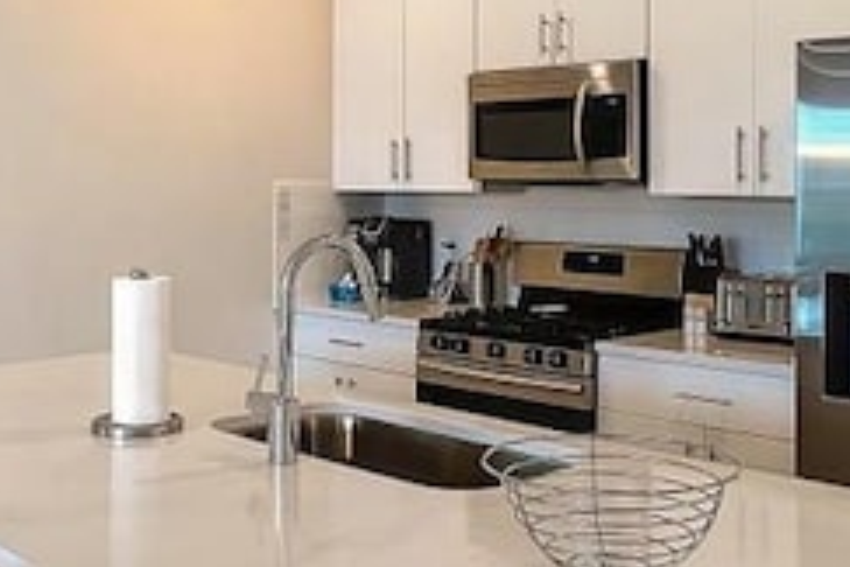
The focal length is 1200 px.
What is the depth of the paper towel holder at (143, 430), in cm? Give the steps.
Edge pixels: (89, 427), (185, 427)
True size ≈ 18.4 cm
Size in pixels = 185 - 89 = 96 px
Distance from the camera = focal length × true size / size in pixels = 1200 × 18.4 / 96 = 230.0 cm
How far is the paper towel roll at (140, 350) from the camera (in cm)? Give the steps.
Edge pixels: (141, 272), (140, 427)
True size ≈ 29.9 cm
Size in pixels = √((141 - 140)² + (427 - 272)²) = 155 px
Distance from the camera = focal length × true size / size in pixels = 1200 × 29.9 / 155 = 231.5 cm
